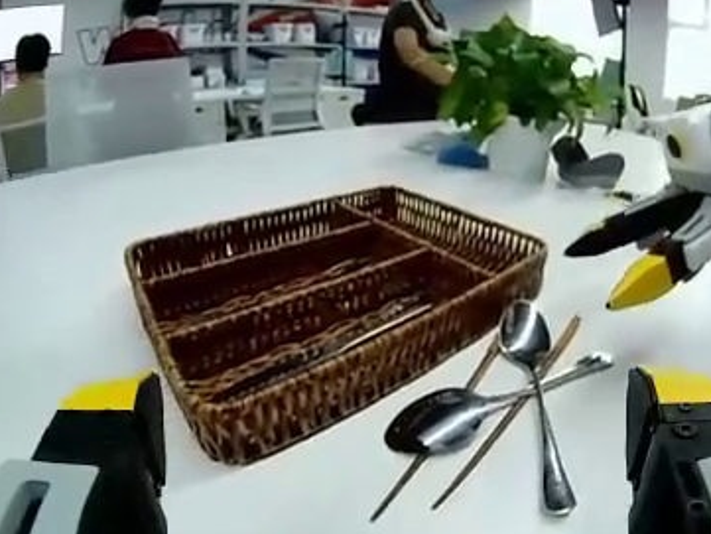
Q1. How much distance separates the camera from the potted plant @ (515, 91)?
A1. 65.2 centimetres

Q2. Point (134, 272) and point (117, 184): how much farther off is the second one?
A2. 41.4 centimetres

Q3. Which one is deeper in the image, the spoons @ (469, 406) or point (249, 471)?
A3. The spoons @ (469, 406)

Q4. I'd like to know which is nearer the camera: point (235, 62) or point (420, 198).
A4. Point (420, 198)

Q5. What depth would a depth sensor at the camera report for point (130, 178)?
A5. 77.1 centimetres

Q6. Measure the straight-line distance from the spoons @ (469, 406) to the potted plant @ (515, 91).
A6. 59.8 centimetres

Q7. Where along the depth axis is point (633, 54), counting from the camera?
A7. 362.1 centimetres

